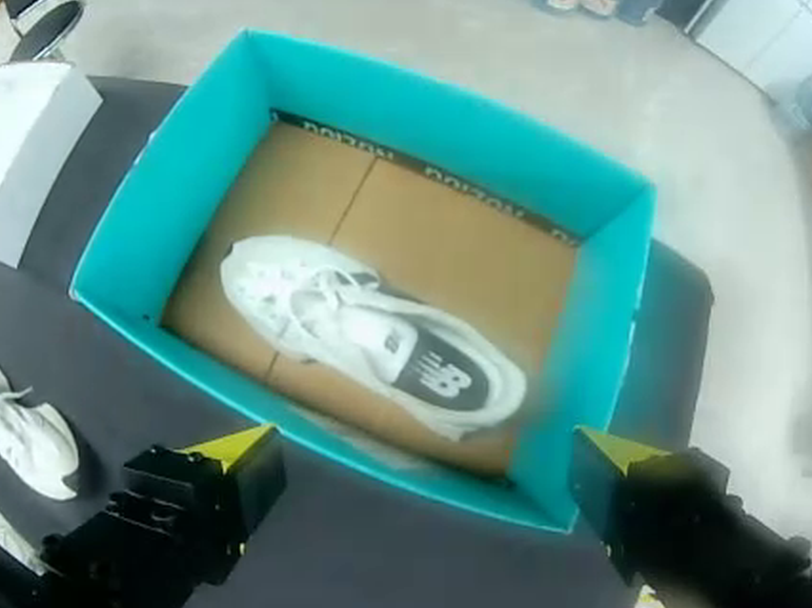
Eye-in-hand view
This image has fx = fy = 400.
**Question:** Reading the image line by line, starting at the top like a page of text, which of the teal shoebox at (x=513, y=159) or the white sneaker at (x=311, y=300) comes later?
**Answer:** The white sneaker.

**Question:** If the image were rotated 180 degrees, which side of the white sneaker at (x=311, y=300) would the teal shoebox at (x=513, y=159) be on, right or left?
**Answer:** Left.

